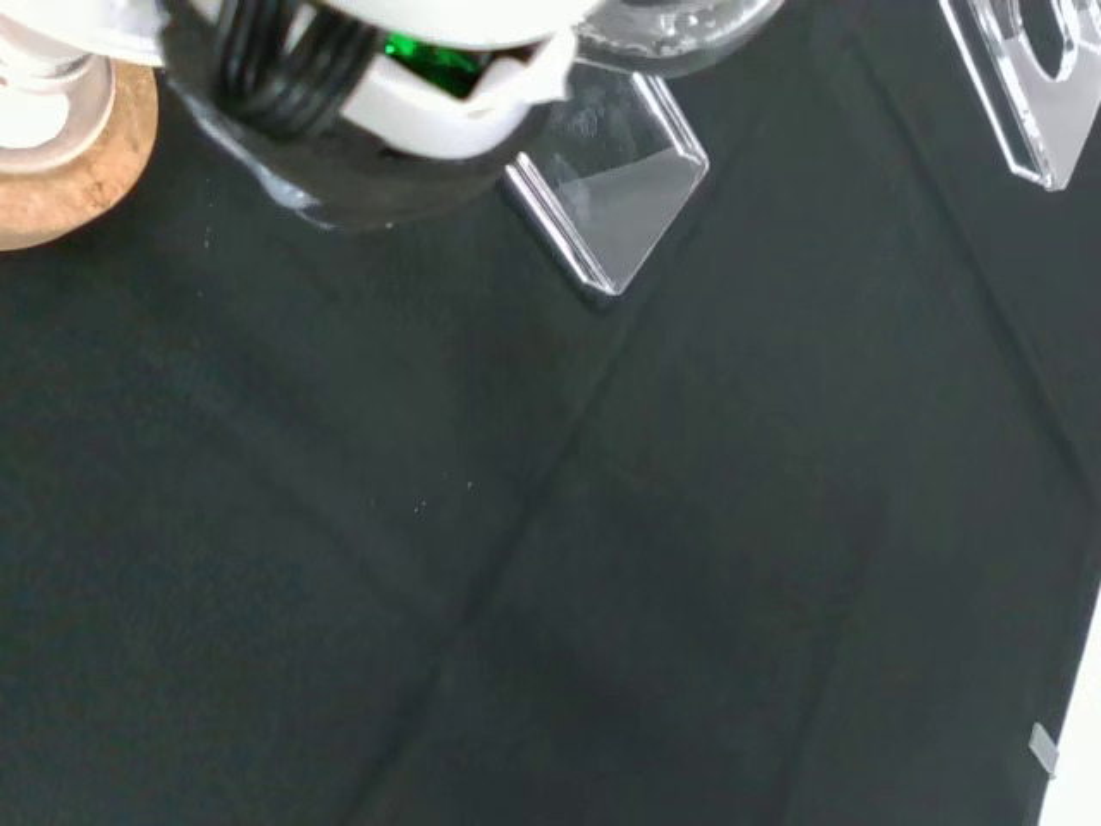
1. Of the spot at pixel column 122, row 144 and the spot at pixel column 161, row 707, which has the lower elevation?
The spot at pixel column 161, row 707 is lower.
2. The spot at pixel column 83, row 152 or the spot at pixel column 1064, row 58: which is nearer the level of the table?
The spot at pixel column 83, row 152 is lower.
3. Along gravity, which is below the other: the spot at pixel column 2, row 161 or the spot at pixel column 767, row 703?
The spot at pixel column 767, row 703 is lower.
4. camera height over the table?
It's 31.0 centimeters up.
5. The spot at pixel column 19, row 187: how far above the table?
Its height is 2.7 centimeters.
